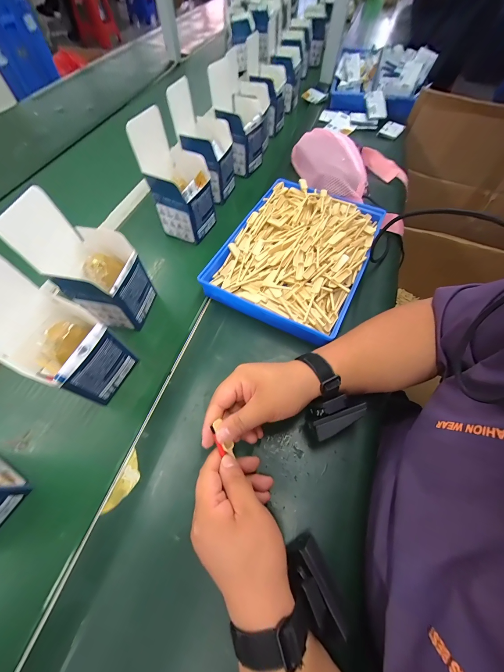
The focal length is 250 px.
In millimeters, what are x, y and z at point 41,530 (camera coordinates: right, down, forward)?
(-275, 255, 328)

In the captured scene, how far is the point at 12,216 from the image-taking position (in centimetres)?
27.6

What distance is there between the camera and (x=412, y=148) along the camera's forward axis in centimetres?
77.1

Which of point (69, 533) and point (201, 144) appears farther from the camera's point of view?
point (201, 144)

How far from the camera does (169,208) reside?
0.453 m

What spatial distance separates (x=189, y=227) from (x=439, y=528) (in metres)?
0.524

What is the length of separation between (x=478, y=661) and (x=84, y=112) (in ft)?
4.188

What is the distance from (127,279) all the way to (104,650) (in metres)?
0.408

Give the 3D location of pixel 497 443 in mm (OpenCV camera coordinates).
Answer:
(188, 83, 192)

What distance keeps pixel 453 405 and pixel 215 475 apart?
9.92 inches

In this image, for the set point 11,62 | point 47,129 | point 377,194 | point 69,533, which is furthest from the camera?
point 11,62

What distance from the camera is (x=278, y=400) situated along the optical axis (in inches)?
10.49

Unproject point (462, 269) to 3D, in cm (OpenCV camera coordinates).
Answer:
(68.1, -21.3, 81.2)

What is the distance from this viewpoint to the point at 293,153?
605mm

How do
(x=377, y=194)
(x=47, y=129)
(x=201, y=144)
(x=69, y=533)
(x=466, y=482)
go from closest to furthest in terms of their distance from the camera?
(x=466, y=482) < (x=69, y=533) < (x=201, y=144) < (x=377, y=194) < (x=47, y=129)

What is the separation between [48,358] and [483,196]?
1227 millimetres

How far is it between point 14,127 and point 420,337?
1149 mm

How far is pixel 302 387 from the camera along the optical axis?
275mm

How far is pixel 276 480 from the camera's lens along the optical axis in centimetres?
30.9

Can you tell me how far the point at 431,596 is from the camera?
0.616 ft

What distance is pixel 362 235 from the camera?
467mm

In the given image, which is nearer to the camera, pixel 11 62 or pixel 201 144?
pixel 201 144
